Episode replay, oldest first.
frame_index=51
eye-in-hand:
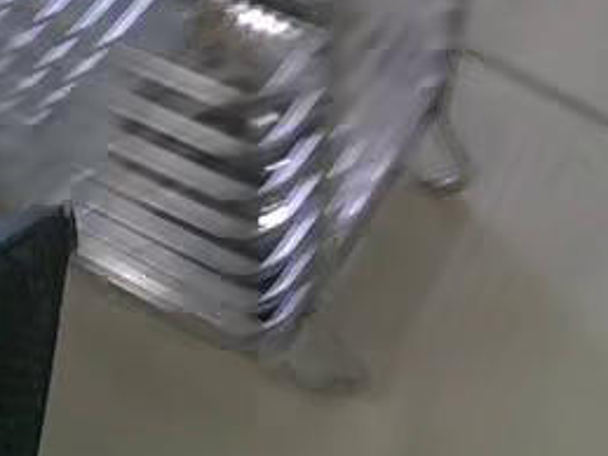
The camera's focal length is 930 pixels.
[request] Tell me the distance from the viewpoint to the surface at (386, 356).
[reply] 0.202 m
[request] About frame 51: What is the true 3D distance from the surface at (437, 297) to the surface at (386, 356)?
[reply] 0.019 m
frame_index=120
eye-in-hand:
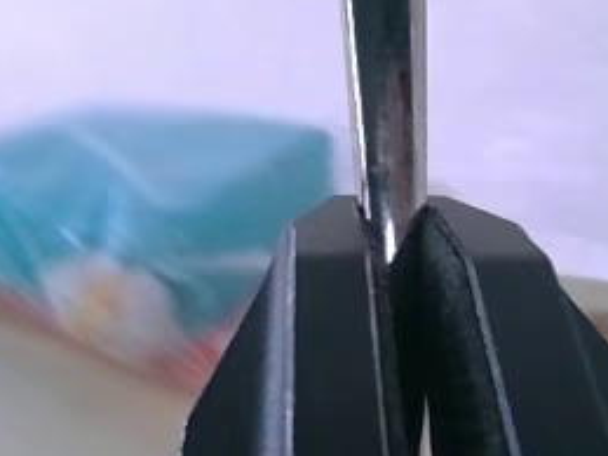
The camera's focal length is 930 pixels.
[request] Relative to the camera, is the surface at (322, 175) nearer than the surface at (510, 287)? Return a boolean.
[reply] false
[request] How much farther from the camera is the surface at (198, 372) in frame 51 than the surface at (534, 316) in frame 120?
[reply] 0.124 m
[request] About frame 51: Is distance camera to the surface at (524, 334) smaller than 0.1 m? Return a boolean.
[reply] false
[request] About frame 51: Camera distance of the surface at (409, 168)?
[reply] 0.224 m
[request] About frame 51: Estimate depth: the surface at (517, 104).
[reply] 0.240 m
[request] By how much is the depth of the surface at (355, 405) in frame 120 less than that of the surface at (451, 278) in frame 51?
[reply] 0.149 m
